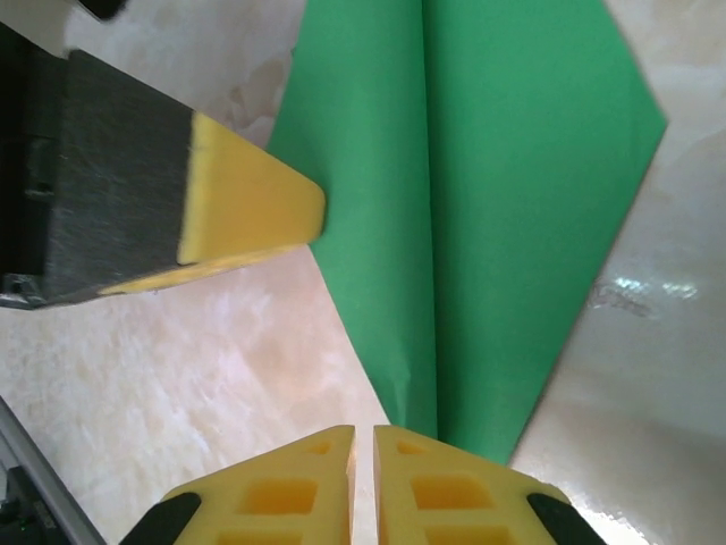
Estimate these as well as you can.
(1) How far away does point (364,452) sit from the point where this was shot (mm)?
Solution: 154 mm
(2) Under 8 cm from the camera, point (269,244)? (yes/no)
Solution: No
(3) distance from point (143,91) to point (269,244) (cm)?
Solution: 4.1 cm
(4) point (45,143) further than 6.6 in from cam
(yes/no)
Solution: No
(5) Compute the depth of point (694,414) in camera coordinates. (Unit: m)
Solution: 0.095 m
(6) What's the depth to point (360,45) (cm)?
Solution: 12.4 cm
